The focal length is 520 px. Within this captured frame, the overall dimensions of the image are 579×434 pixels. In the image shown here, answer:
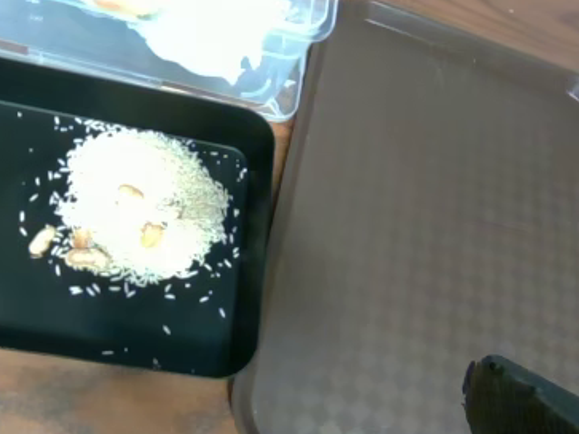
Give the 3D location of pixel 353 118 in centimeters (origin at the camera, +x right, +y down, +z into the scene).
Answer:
(5.2, -8.3, 44.5)

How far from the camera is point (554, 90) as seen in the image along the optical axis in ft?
1.743

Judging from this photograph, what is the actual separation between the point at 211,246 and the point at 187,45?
0.144m

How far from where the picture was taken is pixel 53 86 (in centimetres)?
35.0

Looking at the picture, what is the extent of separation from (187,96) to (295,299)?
16.3 centimetres

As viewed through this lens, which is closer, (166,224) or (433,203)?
(166,224)

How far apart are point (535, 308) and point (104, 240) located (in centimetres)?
32.8

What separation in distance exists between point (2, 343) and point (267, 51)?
25.7cm

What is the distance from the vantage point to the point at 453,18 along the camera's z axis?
0.535 meters

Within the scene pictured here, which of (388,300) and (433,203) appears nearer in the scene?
(388,300)

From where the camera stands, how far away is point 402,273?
1.318 ft

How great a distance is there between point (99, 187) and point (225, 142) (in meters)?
0.102

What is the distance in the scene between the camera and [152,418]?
313mm

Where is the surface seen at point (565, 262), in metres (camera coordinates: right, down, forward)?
(0.222, 0.037, 0.451)

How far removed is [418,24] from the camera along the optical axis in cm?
50.3

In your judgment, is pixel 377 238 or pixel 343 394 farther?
pixel 377 238

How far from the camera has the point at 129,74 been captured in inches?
15.43

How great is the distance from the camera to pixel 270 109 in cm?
42.1

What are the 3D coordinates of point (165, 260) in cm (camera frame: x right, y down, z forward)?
(-8.5, 3.0, 34.7)

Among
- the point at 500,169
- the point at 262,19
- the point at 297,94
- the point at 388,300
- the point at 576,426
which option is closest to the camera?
the point at 576,426

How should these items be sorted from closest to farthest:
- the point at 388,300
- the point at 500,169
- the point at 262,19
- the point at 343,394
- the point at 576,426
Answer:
1. the point at 576,426
2. the point at 262,19
3. the point at 343,394
4. the point at 388,300
5. the point at 500,169

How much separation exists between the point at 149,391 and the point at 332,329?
131mm

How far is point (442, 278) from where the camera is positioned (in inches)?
16.15
